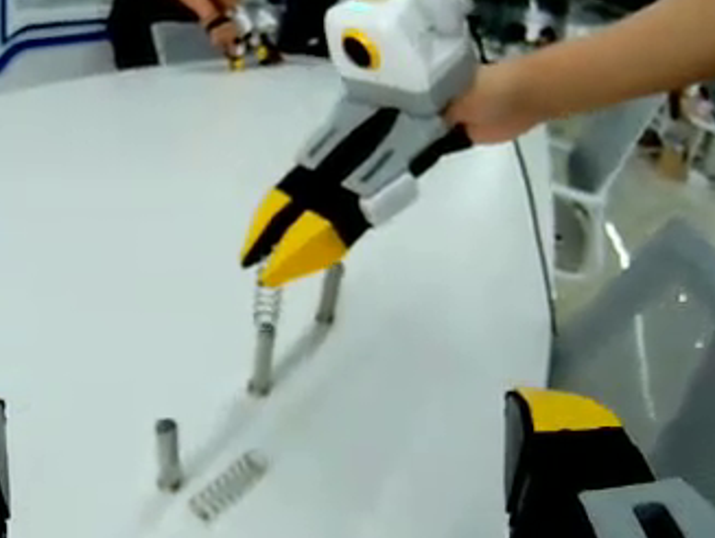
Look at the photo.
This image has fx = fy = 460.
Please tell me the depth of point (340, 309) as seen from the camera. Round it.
16 in, roughly.

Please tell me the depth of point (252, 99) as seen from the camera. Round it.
40 in, roughly.

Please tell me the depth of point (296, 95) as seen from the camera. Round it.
44 in, roughly.

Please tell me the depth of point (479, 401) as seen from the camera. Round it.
14 in, roughly.

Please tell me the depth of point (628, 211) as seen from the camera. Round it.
114 in, roughly.

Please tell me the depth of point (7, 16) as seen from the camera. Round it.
58 in, roughly.

